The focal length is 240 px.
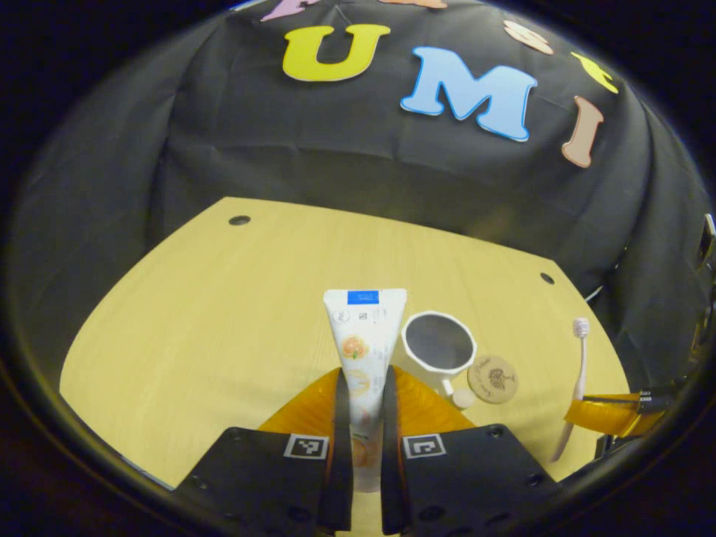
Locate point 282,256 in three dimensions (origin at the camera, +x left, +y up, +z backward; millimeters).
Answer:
(157, 29, -477)

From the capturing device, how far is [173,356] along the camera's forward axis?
0.806ft

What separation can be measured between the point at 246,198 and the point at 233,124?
1.056 ft

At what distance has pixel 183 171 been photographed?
0.703 meters

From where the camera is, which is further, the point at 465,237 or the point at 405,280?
the point at 465,237

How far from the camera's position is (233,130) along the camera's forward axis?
59.8 centimetres

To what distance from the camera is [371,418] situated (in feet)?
0.332

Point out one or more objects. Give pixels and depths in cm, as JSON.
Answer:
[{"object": "toothpaste", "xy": [364, 335], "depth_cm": 10.5}, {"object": "desktop", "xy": [203, 327], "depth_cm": 30.1}]

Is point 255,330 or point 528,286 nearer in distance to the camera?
point 255,330

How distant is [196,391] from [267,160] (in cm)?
74.4

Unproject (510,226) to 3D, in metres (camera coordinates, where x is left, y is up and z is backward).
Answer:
(-0.500, 0.162, -0.660)

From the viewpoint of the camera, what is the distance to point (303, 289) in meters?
0.402

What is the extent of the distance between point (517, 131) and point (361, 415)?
2.681ft

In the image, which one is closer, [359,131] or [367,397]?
[367,397]

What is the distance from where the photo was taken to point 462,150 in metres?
0.566

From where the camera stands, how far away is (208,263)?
16.82 inches

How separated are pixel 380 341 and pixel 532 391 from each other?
14.80 inches

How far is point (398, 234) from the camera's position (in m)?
0.640
